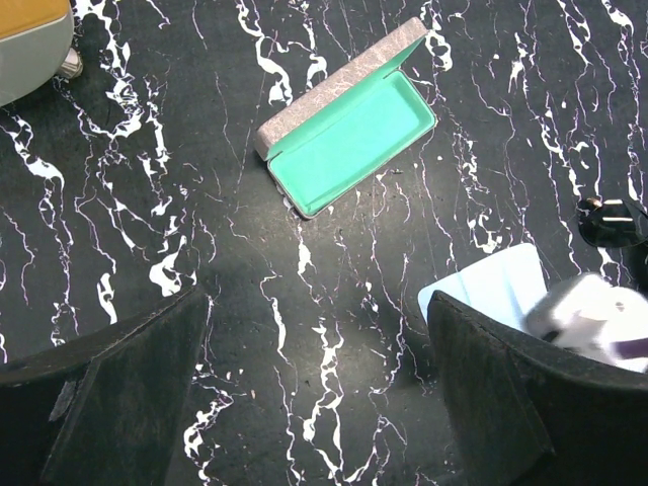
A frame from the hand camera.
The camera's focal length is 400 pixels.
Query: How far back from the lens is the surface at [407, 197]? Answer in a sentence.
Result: From the viewpoint of this photo, the surface at [407, 197] is 39.2 centimetres away.
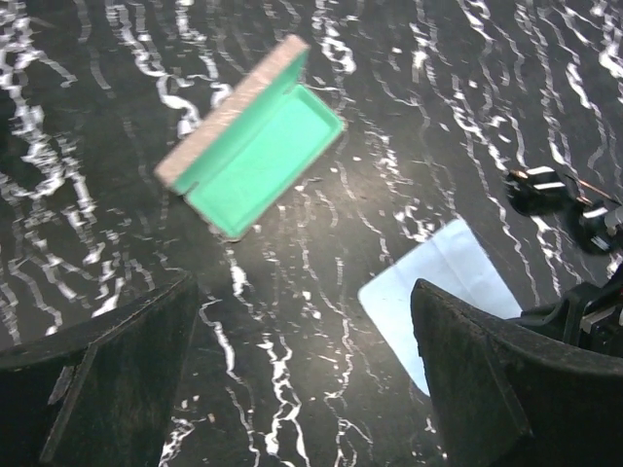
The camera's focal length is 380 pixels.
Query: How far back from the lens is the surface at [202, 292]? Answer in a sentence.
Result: From the viewpoint of this photo, the surface at [202, 292] is 36.7 centimetres away.
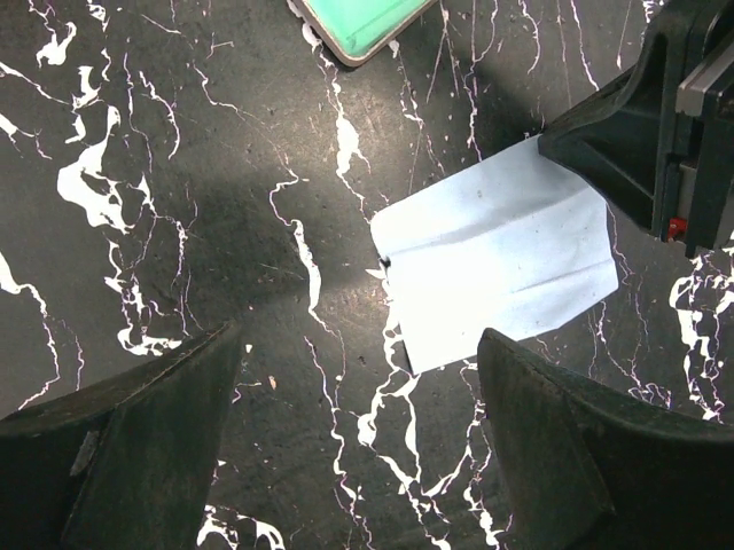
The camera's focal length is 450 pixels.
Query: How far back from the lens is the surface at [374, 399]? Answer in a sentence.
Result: From the viewpoint of this photo, the surface at [374, 399] is 26.3 centimetres away.
